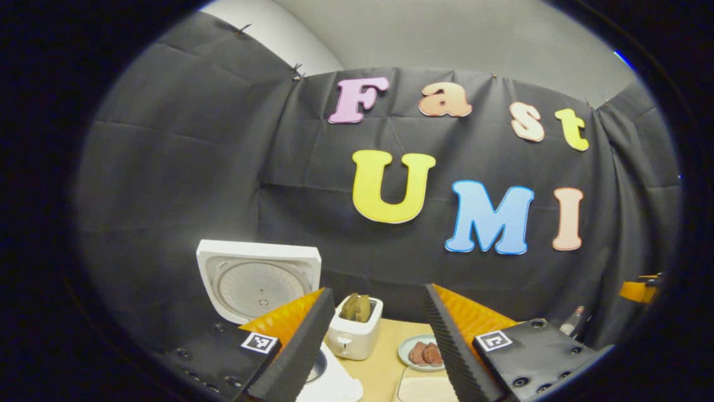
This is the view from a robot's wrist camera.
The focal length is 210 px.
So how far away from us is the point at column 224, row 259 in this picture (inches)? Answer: 11.8 in
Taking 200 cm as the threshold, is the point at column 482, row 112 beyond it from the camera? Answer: no
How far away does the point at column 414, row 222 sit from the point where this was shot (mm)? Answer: 783 mm
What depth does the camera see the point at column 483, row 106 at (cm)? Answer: 70.6 cm
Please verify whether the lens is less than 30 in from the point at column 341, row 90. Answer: no
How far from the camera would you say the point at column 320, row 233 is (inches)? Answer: 35.5 in
